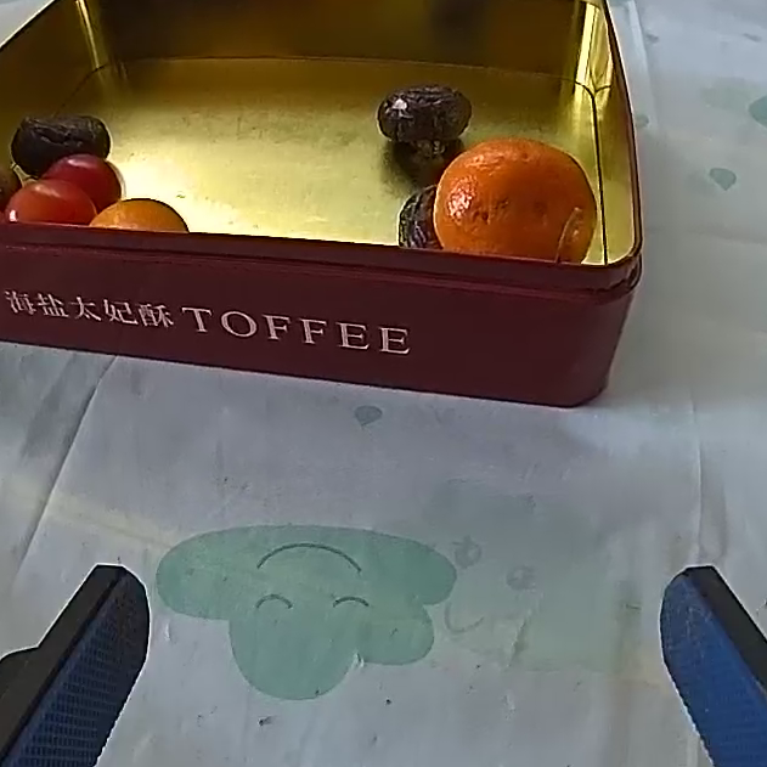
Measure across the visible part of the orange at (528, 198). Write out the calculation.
Actual size ≈ 4.1 cm
Edge pixels: (437, 190), (595, 205)
Size in pixels = √((595 - 437)² + (205 - 190)²) = 159 px
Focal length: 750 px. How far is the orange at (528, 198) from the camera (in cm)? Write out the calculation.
Depth = focal length · actual size / size in pixels = 750 · 4.1 / 159 = 19.3 cm
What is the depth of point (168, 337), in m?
0.20
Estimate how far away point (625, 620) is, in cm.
16.6
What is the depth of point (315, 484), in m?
0.19
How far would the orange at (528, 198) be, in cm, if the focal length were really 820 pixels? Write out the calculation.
Depth = focal length · actual size / size in pixels = 820 · 4.1 / 159 = 21.1 cm
